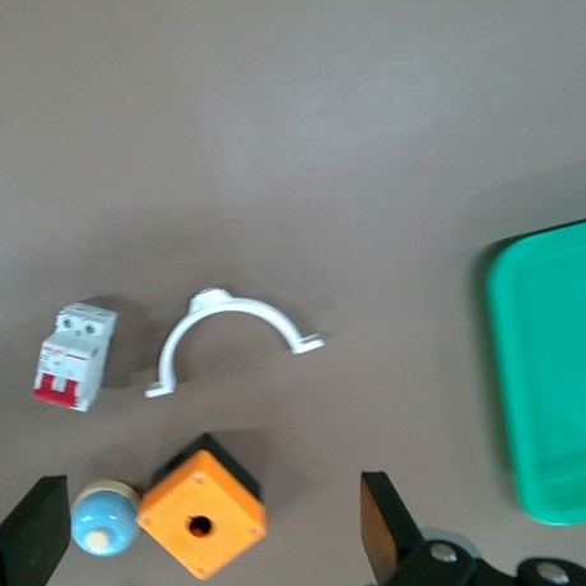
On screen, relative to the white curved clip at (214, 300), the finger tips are lower.
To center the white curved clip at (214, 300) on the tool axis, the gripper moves 1.4cm to the left and 3.3cm up.
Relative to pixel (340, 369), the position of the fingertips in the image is lower.
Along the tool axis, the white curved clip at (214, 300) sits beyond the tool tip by 24.7cm.
